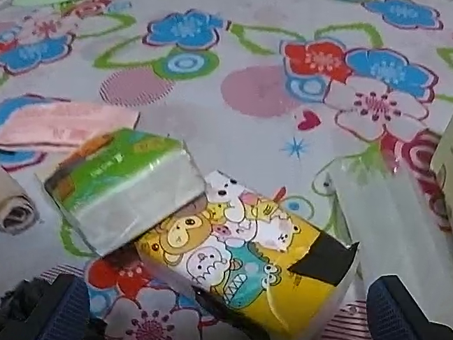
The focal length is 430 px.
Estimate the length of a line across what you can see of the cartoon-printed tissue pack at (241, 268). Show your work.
Real size ≈ 4.8 cm
Edges: (213, 310), (282, 208)
Apparent size = √((282 - 213)² + (310 - 208)²) = 123 px
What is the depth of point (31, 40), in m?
0.370
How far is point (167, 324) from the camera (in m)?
0.160
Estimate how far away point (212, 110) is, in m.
0.268
